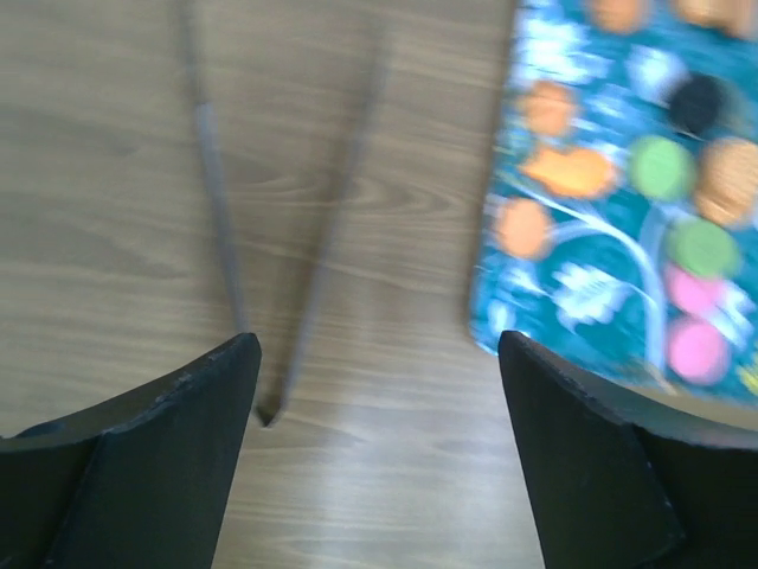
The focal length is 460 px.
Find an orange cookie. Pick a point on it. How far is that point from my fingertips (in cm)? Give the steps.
Where the fingertips would meet: pixel (377, 343), depth ≈ 14.9 cm
Orange cookie: pixel (525, 224), depth ≈ 30.6 cm
Forward = object depth - fingertip depth = 30.6 - 14.9 = 15.7 cm
Right of the fingertips ≈ 9.6 cm
Down from the fingertips ≈ -6.0 cm
Distance = √(forward² + right² + down²) = √(15.7² + 9.6² + (-6.0)²) = 19.4 cm
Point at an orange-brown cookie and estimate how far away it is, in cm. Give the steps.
Position in the image: (548, 103)
Edges: (544, 135), (554, 83)
Size in pixels = √((554 - 544)² + (135 - 83)²) = 53 px
Physical size ≈ 3.7 cm
Distance from the camera = focal length × physical size / size in pixels = 460 × 3.7 / 53 = 32.1 cm
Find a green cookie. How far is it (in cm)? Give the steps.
Position in the image: (661, 166)
Edges: (659, 199), (666, 139)
Size in pixels = √((666 - 659)² + (199 - 139)²) = 60 px
Physical size ≈ 4.4 cm
Distance from the camera = focal length × physical size / size in pixels = 460 × 4.4 / 60 = 33.7 cm
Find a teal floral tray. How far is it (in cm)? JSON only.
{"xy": [590, 296], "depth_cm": 32.5}
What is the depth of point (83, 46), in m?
0.293
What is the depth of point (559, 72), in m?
0.328
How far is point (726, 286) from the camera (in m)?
0.334
